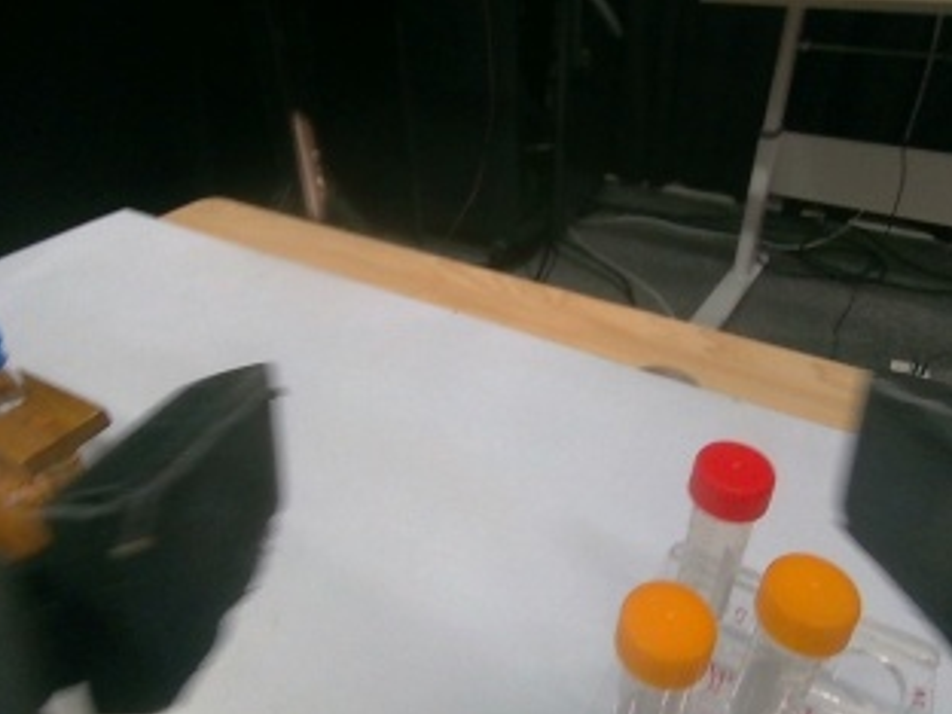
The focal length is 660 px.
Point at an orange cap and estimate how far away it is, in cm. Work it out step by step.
Location: (666, 630)
Endpoints: (666, 581), (666, 688)
Span in the image = 688 − 581 = 107 px
Actual span ≈ 2.2 cm
Distance from the camera = focal length × actual span / span in the image = 660 × 2.2 / 107 = 13.6 cm
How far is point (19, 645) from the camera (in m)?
0.051
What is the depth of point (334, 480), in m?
0.347
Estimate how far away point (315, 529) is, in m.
0.321
